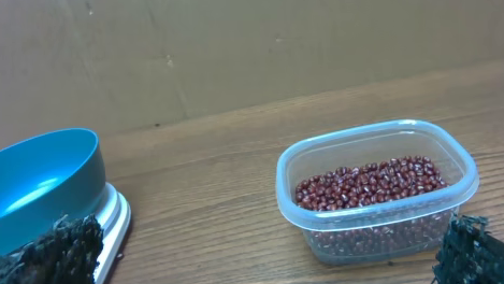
Which of the image's two halves, right or left, should you print if you want the part of the blue bowl at x=37, y=182 in the print?

left

Counting pixel columns from the left edge, does the white scale at x=113, y=212 come after the middle column?

no

Say the white scale at x=113, y=212 is blown rightward. Does it drift toward the edge or the middle of the image?

the middle

